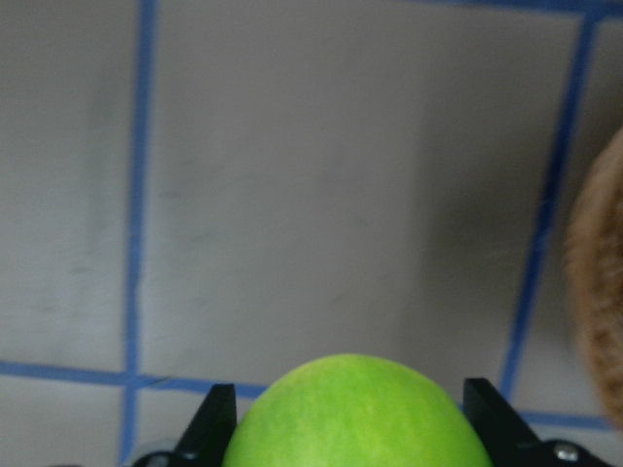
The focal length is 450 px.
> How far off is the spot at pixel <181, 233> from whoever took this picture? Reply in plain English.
The camera sees the spot at pixel <181, 233> at a depth of 0.270 metres.
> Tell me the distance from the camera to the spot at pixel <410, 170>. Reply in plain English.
Measured from the camera, the spot at pixel <410, 170> is 0.260 metres away.
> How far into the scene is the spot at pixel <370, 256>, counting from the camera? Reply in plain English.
The depth of the spot at pixel <370, 256> is 0.271 metres.
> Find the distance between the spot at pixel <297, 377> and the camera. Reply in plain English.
From the look of it, the spot at pixel <297, 377> is 0.132 metres from the camera.
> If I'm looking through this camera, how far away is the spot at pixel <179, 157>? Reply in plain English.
The spot at pixel <179, 157> appears at a camera distance of 0.260 metres.
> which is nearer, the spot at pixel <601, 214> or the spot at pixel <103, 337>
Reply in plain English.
Of the spot at pixel <601, 214> and the spot at pixel <103, 337>, the camera is closer to the spot at pixel <601, 214>.
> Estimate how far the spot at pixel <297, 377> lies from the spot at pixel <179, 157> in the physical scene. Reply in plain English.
The segment joining the spot at pixel <179, 157> and the spot at pixel <297, 377> has a length of 0.171 metres.
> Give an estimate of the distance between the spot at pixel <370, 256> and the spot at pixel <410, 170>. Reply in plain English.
The spot at pixel <370, 256> and the spot at pixel <410, 170> are 0.055 metres apart.
